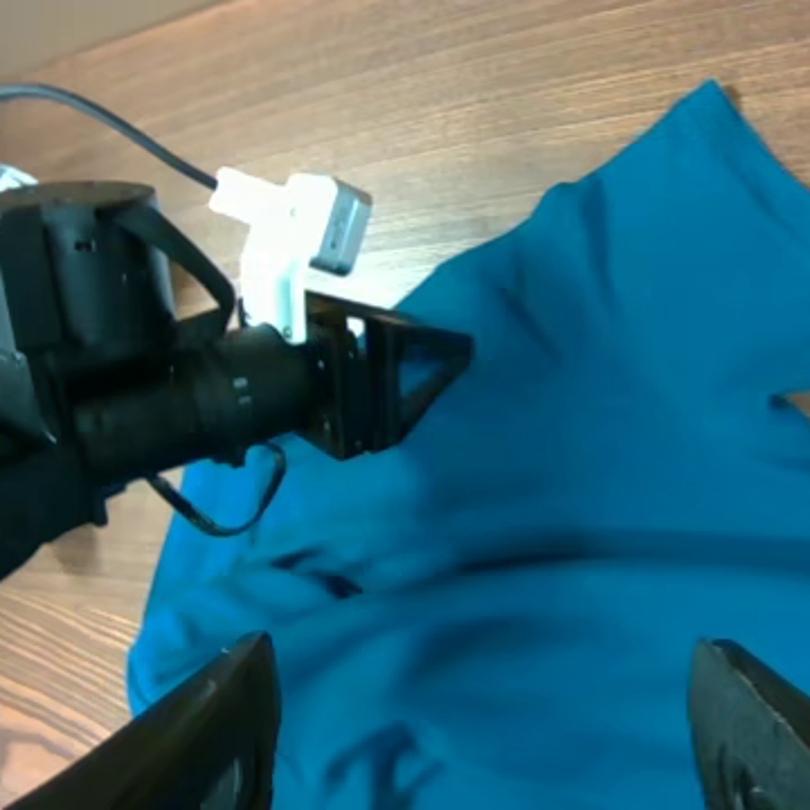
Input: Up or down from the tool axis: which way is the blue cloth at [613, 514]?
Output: Down.
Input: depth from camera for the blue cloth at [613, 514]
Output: Approximately 37.9 centimetres.
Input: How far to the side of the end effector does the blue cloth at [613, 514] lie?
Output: 5.7 centimetres to the right.
